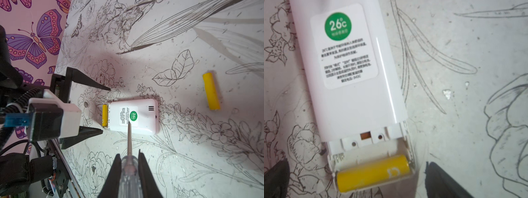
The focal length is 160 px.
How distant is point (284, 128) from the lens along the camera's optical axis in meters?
0.094

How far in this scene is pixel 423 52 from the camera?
0.112m

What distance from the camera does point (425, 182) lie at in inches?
4.38

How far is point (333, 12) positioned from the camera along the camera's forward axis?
0.082m

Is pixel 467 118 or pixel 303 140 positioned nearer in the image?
pixel 303 140

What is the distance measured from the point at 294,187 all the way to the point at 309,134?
35 mm

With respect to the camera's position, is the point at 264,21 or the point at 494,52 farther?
the point at 494,52

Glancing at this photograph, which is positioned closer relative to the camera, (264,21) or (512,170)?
(264,21)

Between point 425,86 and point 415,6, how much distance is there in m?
0.052

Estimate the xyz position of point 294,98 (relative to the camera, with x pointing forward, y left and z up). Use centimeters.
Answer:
(9.4, 7.0, 0.0)

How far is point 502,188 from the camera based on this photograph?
12.9 cm

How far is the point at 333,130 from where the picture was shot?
87mm

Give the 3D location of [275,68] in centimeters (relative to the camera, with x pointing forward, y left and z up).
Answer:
(9.0, 8.3, 1.9)

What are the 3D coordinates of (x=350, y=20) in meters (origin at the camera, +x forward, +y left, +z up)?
(0.085, 0.026, 0.043)

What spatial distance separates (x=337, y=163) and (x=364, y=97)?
0.161ft

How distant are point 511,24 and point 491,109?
0.056 m

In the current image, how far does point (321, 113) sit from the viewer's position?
85mm

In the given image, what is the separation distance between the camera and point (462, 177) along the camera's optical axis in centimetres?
12.3

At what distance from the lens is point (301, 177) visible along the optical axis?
0.326 feet

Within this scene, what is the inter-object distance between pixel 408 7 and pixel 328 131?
0.307 feet

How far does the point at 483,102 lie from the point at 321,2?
12.1cm
